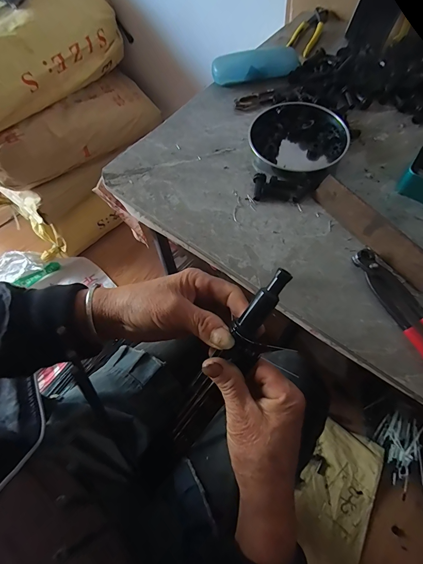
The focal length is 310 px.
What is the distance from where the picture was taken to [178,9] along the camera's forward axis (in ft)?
4.033

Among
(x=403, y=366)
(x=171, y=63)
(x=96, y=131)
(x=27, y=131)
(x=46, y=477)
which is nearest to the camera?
(x=46, y=477)

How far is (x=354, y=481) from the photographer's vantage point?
3.109 feet

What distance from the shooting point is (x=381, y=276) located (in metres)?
0.359

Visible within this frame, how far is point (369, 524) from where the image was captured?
93.4 centimetres

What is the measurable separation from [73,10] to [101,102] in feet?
0.818

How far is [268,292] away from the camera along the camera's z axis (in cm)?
24.7

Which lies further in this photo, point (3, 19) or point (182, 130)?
point (3, 19)

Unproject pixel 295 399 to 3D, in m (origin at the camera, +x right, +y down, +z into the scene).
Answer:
(0.067, 0.093, 0.247)

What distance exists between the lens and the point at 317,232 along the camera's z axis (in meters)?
0.402

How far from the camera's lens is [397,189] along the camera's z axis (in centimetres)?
43.0

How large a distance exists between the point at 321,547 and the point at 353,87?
1.148 metres

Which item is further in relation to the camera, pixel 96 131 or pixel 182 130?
pixel 96 131

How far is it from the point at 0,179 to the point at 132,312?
3.232 feet

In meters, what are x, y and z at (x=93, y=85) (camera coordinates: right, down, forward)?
(-0.424, -0.706, 1.102)

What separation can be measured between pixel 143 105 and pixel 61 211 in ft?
1.665

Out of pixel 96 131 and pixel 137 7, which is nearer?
pixel 96 131

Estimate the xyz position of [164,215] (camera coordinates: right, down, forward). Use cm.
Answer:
(-6.4, -9.2, 42.2)

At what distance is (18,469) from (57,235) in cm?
110.3

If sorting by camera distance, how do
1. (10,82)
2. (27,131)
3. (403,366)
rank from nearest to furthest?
1. (403,366)
2. (10,82)
3. (27,131)

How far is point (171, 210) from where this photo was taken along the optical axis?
42.7 cm

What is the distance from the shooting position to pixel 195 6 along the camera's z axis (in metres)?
1.233

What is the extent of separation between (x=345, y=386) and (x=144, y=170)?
3.167 ft
